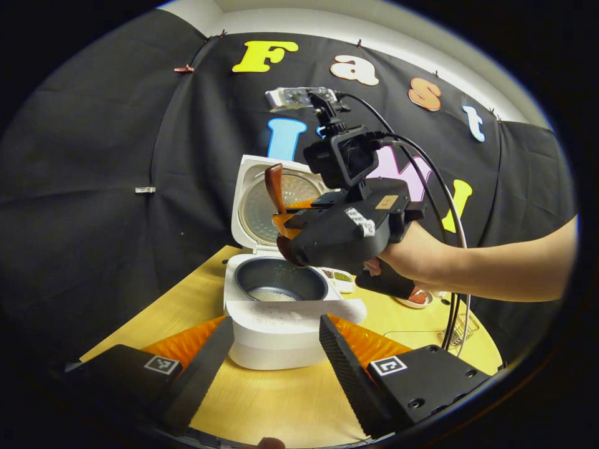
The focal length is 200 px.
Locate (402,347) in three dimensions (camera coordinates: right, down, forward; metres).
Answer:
(0.063, 0.079, 0.083)

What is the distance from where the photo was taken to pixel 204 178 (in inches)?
30.41

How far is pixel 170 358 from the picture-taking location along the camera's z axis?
64 millimetres

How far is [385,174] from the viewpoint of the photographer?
0.782 meters

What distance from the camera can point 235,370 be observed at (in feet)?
0.859

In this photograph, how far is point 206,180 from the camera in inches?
30.48

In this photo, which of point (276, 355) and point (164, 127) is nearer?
point (276, 355)

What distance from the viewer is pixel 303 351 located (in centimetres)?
25.5

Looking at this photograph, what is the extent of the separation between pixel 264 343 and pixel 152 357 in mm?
207

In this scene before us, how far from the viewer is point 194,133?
71.7 cm

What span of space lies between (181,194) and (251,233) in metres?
0.539

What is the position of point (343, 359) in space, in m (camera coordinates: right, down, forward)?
(0.027, 0.084, 0.084)

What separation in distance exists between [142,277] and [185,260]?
0.265 m

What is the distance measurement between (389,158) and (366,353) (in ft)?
2.847

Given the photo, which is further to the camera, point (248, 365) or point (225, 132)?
point (225, 132)

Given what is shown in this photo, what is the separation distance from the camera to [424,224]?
30.78 inches

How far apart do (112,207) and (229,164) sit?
1.793 feet

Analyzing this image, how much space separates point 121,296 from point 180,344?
0.965 m

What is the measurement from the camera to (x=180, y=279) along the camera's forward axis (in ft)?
2.838

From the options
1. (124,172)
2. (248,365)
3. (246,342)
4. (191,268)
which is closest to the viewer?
(246,342)

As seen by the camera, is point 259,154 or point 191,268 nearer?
point 259,154

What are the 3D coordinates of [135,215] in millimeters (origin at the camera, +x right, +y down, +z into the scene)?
(-713, -50, 658)

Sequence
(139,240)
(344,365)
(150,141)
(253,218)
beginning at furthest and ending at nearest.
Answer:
(139,240), (150,141), (253,218), (344,365)
